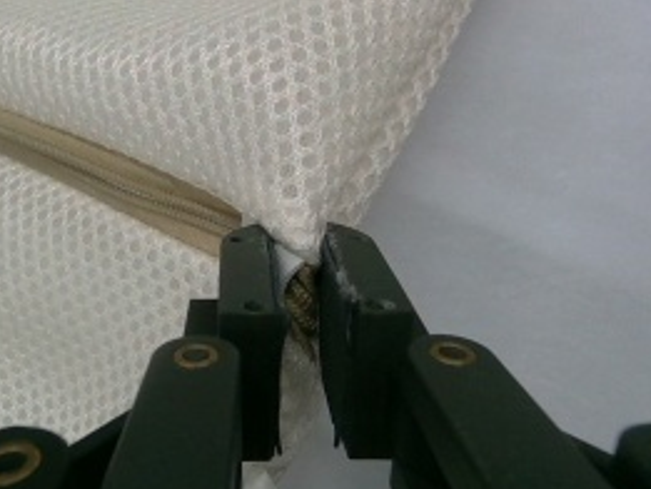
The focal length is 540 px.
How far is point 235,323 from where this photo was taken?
7.5cm

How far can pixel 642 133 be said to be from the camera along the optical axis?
0.476 feet

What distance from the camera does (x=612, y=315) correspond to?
0.134 meters

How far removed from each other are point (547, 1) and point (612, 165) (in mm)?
53

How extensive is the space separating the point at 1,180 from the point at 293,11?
102mm

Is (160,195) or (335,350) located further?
(160,195)

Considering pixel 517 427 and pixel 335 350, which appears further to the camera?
pixel 335 350

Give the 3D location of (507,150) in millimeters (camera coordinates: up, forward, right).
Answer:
(25, 150, 47)

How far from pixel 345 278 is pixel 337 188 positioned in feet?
0.104

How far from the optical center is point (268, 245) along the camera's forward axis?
9.7cm

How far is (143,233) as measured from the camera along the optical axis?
0.410 ft

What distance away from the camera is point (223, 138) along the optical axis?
108mm

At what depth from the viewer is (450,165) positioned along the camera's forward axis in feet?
0.497

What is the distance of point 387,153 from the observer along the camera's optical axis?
12.9cm

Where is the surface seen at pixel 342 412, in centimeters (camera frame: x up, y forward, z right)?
(-2.5, 8.1, 0.2)

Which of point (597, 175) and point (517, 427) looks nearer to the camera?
point (517, 427)

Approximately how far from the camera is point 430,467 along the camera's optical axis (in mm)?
69

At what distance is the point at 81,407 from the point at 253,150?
0.082 metres

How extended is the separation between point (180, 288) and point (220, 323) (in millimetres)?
47

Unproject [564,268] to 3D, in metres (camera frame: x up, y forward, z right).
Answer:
(-0.006, 0.139, 0.057)

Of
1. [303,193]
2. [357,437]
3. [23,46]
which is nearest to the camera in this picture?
[357,437]

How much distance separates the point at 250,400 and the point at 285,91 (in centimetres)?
5.8

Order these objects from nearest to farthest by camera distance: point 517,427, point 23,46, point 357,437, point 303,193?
point 517,427 < point 357,437 < point 303,193 < point 23,46
